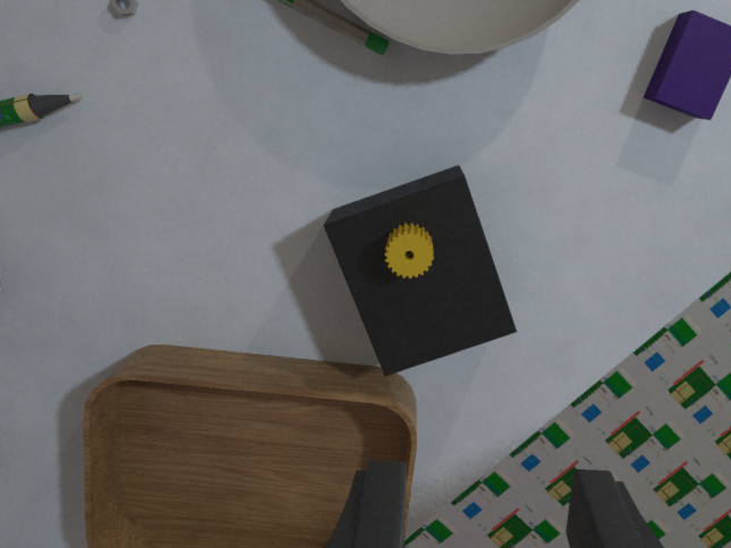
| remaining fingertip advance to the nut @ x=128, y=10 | 35.7cm |
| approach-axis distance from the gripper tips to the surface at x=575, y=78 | 37.5cm |
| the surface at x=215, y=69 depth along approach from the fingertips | 36.6cm |
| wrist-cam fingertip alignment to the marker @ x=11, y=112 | left 27.9cm, up 4.1cm |
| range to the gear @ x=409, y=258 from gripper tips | 29.8cm |
